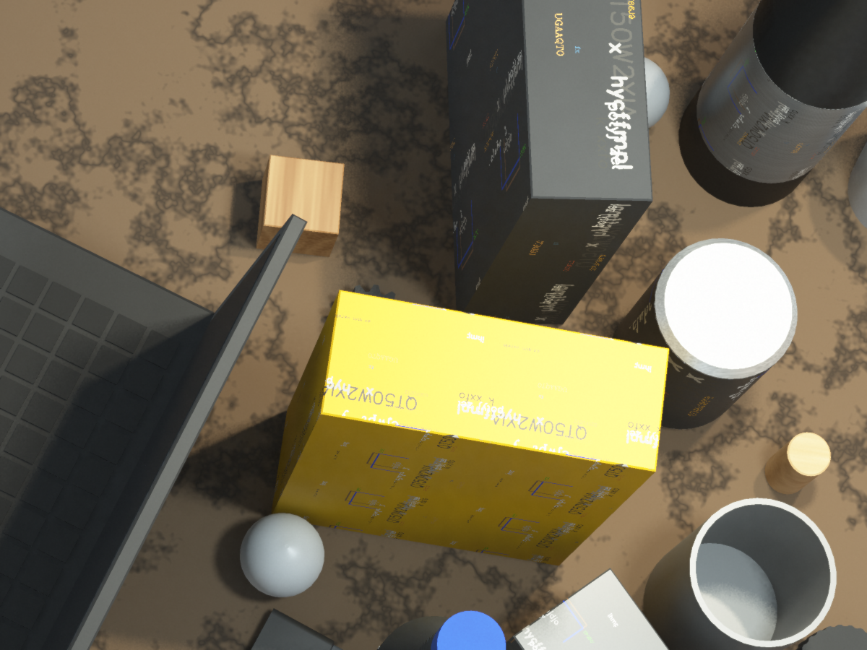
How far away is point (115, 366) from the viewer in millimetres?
1392

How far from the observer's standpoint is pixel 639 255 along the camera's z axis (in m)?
1.47

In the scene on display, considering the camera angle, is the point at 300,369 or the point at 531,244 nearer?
the point at 531,244

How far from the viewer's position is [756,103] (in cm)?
137.6

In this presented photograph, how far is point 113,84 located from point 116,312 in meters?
0.13

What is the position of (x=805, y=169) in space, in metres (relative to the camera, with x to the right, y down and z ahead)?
(0.200, -0.083, 1.446)

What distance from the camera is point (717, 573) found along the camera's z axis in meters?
1.42

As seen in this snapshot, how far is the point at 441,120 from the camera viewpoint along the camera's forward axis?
147.5 cm

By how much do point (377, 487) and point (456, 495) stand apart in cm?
3.9

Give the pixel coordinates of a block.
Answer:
(303, 198)

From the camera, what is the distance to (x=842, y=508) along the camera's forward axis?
1449 millimetres

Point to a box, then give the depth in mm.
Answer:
(467, 429), 1204 mm

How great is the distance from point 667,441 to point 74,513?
1.045 feet

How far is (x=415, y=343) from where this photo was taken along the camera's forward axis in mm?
1212

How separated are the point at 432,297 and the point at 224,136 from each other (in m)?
0.14

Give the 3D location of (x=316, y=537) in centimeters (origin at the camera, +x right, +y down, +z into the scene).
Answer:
(-5.9, 10.8, 136.2)

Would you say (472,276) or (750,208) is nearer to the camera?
(472,276)

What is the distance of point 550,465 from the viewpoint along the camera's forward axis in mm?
1227
